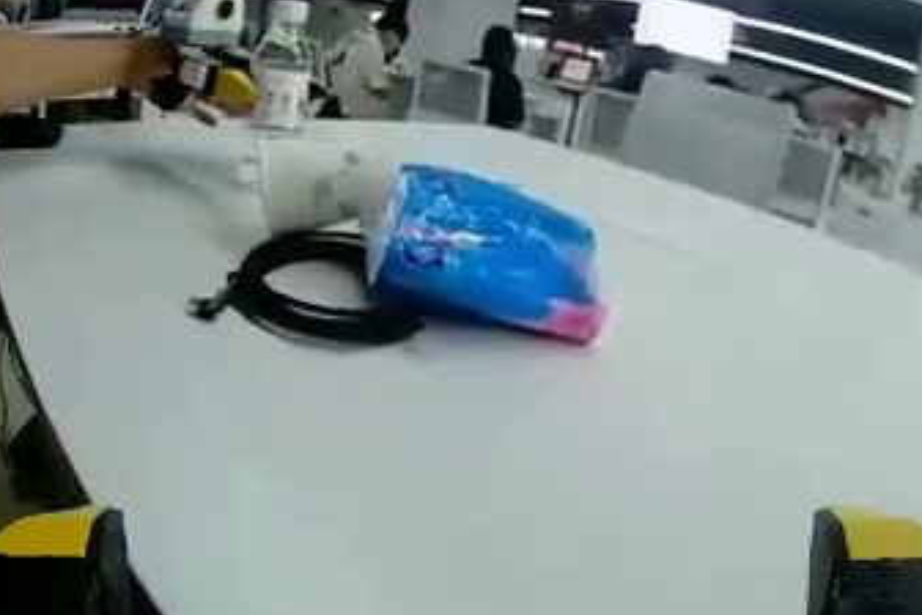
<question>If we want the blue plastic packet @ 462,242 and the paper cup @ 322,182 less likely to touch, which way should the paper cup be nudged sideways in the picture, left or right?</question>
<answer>left</answer>
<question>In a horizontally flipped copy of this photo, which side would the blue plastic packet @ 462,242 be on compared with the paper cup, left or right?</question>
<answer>left</answer>
